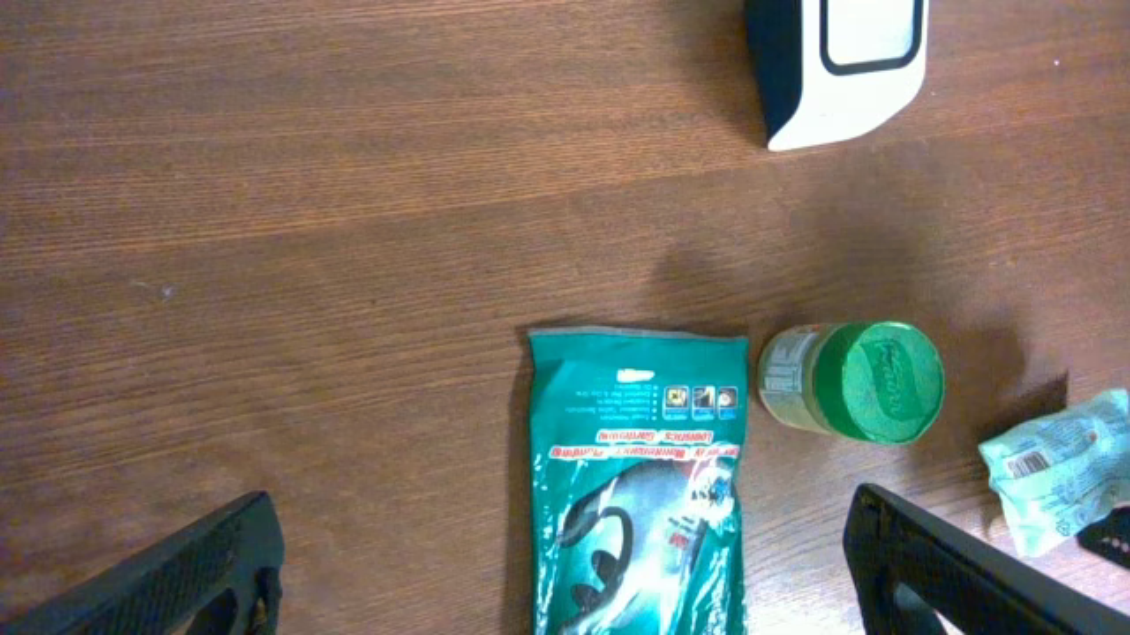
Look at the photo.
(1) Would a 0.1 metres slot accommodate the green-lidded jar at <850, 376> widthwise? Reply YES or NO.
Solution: YES
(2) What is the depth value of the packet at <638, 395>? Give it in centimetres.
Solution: 34.0
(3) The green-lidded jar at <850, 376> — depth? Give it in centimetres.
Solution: 30.0
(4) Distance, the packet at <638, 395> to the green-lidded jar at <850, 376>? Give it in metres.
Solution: 0.115
